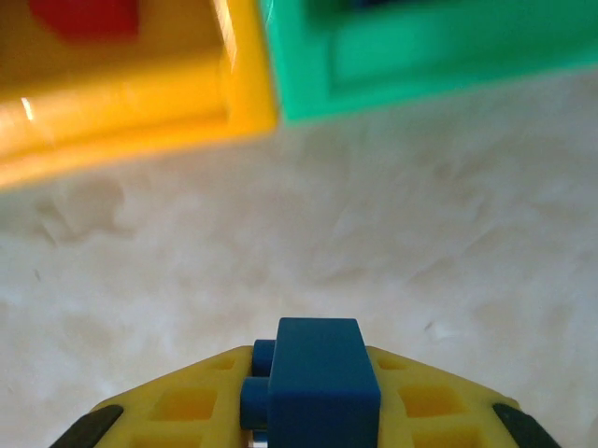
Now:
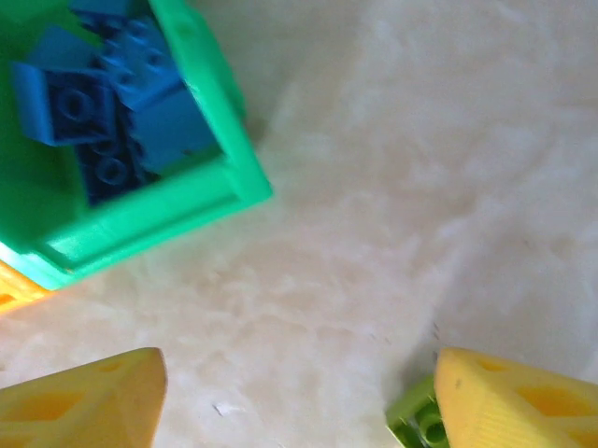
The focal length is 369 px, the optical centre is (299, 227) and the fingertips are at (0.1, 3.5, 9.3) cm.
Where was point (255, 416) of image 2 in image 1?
[478, 346]
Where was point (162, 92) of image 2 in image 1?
out of view
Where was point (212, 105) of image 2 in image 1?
out of view
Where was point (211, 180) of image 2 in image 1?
out of view
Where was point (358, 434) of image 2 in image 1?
out of view
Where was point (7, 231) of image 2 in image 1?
out of view
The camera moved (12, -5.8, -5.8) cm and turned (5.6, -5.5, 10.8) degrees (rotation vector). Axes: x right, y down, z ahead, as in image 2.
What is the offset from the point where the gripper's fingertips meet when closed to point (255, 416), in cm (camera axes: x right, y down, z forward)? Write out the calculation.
Same point in image 1: (478, 346)
Lens distortion: small
Corrected for the turn = (478, 346) rotated by (-5.6, 5.5, -10.8) degrees = (556, 352)
Disparity in x = 556 - 255 = 301 px
Pixels from centre = 556 - 299 = 257 px
Depth = (focal length · move right - pixels from centre · move ahead) / disparity = (369 · 12 - 257 · (-5.8)) / 301 = (4428 - (-1490.6)) / 301 = 5918.6 / 301 = 19.7 cm
Right of the camera = (x - centre x) · depth / focal length = (255 - 299) · 19.7 / 369 = -2.3 cm
Down from the camera = (y - centre y) · depth / focal length = (416 - 227) · 19.7 / 369 = 10.1 cm
Offset = (right, down, depth) - fingertips = (-2.3, 10.1, 19.7) - (0.1, 3.5, 9.3) = (-2.4, 6.6, 10.4) cm
Is that point where the fingertips would close? no
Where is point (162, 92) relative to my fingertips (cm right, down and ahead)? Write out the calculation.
Same point in image 1: out of view, so can't triangulate
Estimated depth ≈ 17.3 cm
Right of the camera = (x - centre x) · depth / focal length = (162 - 299) · 17.3 / 369 = -6.4 cm
Down from the camera = (y - centre y) · depth / focal length = (92 - 227) · 17.3 / 369 = -6.3 cm
Offset = (right, down, depth) - fingertips = (-6.4, -6.3, 17.3) - (0.1, 3.5, 9.3) = (-6.5, -9.8, 8.0) cm
Is that point where the fingertips would close? no
